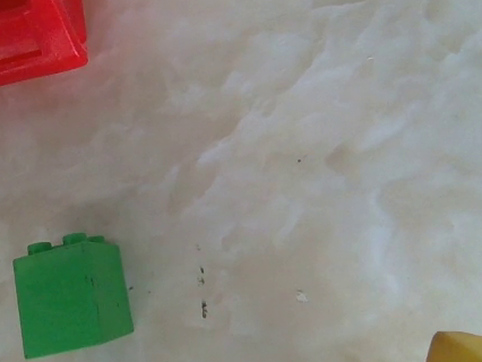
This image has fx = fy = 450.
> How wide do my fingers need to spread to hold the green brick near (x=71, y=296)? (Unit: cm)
Approx. 4.2 centimeters
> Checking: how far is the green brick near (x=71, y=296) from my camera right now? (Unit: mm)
Approx. 164 millimeters
